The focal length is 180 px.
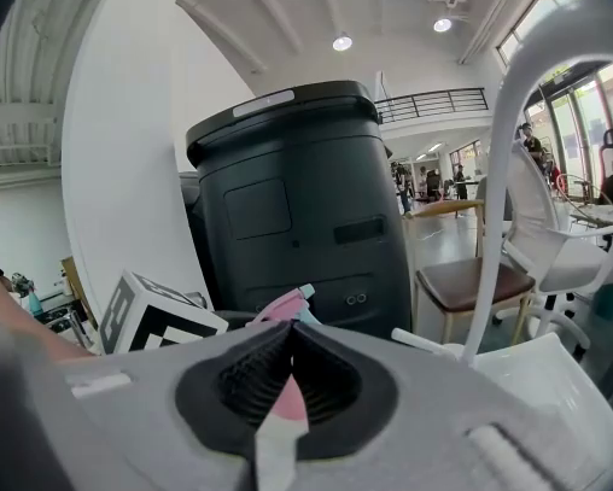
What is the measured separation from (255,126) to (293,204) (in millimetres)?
196

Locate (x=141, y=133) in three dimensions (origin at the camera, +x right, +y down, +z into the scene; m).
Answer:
(-0.351, -0.241, 0.260)

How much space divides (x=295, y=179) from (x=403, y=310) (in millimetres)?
438

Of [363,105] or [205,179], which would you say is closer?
[363,105]

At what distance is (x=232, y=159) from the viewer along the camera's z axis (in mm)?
390

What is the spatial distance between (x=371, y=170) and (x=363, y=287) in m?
0.272

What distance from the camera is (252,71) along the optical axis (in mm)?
4159

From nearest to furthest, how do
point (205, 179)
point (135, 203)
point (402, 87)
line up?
point (135, 203) < point (205, 179) < point (402, 87)

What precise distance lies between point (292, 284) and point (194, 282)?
0.240m

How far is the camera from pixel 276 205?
40.0 centimetres

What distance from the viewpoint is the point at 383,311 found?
0.440 meters

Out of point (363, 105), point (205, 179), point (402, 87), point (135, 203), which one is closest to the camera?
point (135, 203)

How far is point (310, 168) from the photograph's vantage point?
380 mm

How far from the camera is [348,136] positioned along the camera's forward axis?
1.210 feet

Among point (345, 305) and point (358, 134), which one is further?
point (345, 305)

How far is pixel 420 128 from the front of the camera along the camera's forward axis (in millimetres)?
4013

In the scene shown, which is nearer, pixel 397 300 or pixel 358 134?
pixel 358 134

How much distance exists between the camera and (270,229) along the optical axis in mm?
413

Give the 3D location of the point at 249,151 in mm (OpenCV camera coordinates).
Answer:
(-131, -220, 380)

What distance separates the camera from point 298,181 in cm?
38.7

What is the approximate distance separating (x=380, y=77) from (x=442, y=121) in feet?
6.998

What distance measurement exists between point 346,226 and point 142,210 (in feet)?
1.423

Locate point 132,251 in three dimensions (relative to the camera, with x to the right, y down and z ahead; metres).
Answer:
(-0.323, 0.016, 0.255)
